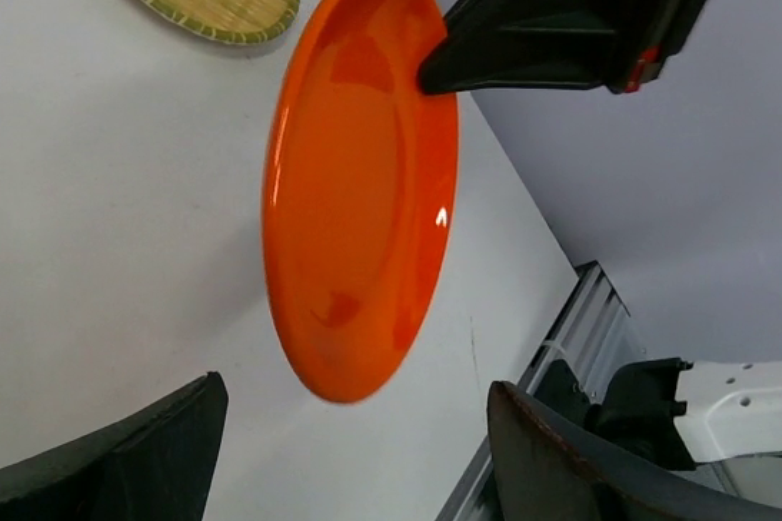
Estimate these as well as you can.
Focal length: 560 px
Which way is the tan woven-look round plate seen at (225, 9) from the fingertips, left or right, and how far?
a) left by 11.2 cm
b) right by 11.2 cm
a) left by 11.2 cm
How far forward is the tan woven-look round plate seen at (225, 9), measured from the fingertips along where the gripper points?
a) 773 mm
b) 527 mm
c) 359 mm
c) 359 mm
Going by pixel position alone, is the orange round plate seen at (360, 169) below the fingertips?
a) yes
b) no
b) no
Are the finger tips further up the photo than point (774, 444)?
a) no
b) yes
b) yes
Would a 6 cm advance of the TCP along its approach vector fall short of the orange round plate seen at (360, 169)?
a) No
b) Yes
b) Yes
